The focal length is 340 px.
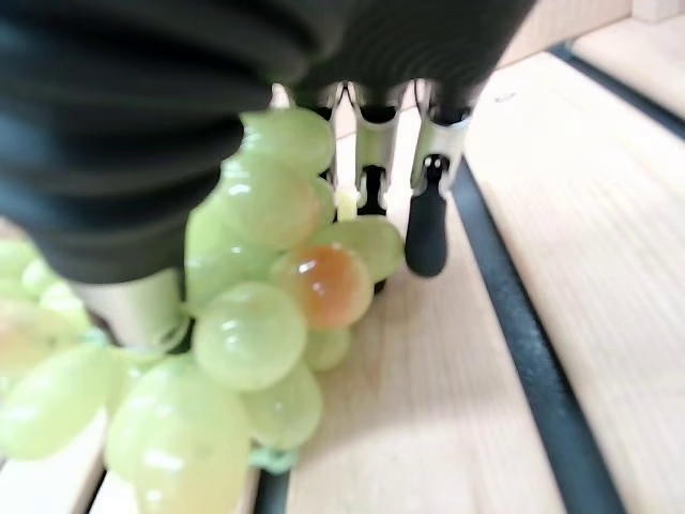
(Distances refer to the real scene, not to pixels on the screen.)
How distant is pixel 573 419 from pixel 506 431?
0.050ft

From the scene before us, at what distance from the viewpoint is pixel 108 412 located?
107mm

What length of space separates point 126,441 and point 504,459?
0.087 m

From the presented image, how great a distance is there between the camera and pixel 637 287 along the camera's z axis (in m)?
0.096

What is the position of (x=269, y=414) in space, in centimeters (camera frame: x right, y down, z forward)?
(-1.5, 3.7, 8.7)

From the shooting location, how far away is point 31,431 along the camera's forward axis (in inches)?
3.36

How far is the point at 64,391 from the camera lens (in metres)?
0.091

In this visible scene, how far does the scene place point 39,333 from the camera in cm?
9.9

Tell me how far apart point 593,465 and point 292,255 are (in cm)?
8.5

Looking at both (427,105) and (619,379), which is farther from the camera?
(427,105)

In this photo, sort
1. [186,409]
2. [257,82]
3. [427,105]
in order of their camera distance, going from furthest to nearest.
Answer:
1. [427,105]
2. [186,409]
3. [257,82]

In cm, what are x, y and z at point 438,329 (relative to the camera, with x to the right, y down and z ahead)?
(3.8, 1.9, 11.3)

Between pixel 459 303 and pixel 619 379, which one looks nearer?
pixel 619 379

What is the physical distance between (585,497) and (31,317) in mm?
149

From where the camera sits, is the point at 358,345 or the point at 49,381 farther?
the point at 358,345

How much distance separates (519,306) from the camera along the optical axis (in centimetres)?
10.8

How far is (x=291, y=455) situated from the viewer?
0.325 ft

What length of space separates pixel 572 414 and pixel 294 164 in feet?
0.335

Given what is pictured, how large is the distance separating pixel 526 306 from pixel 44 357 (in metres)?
0.146

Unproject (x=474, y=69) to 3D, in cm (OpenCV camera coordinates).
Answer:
(3.4, -4.6, 7.6)

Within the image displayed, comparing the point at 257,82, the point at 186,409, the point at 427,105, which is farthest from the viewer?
the point at 427,105

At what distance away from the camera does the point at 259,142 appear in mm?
104

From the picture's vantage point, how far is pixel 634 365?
0.273 ft
